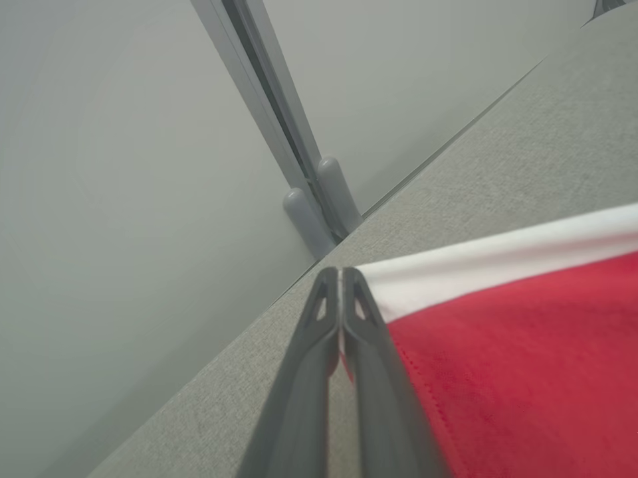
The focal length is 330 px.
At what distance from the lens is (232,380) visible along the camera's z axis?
0.613 ft

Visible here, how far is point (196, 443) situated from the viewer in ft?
0.560

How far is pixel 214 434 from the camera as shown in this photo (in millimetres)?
169

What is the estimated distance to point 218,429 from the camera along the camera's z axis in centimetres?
16.9

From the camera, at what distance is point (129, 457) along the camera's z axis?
0.185 m

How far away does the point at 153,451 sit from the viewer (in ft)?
0.589

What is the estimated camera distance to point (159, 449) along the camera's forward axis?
0.179 metres
